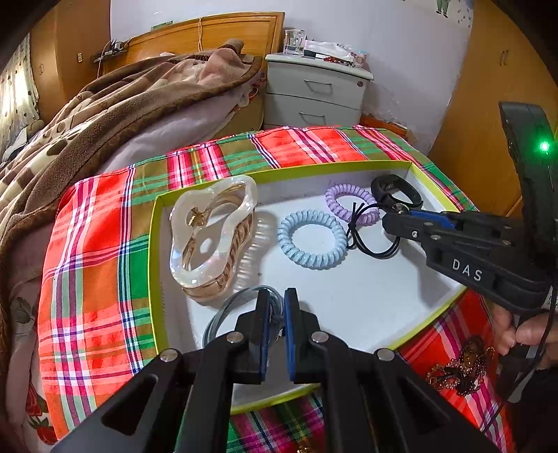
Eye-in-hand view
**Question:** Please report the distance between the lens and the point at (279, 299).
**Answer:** 13.1 centimeters.

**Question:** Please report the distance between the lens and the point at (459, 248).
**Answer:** 8.5 centimeters.

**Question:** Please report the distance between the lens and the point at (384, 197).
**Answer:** 18.5 centimeters.

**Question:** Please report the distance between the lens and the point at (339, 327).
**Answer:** 12.7 centimeters.

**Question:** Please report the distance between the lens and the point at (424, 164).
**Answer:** 27.9 centimeters.

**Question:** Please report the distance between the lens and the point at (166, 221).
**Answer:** 15.3 centimeters.

